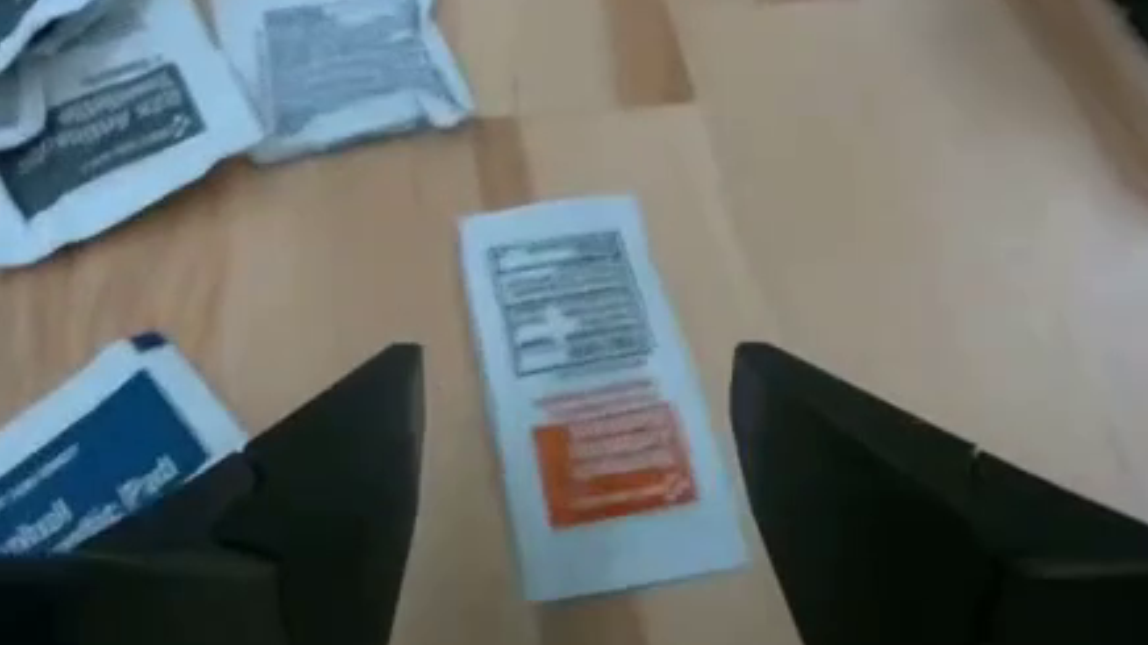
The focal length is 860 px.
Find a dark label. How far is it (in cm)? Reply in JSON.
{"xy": [117, 125], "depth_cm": 15.1}
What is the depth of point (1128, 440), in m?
0.13
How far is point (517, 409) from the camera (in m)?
0.13
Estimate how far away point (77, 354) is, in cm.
13.1
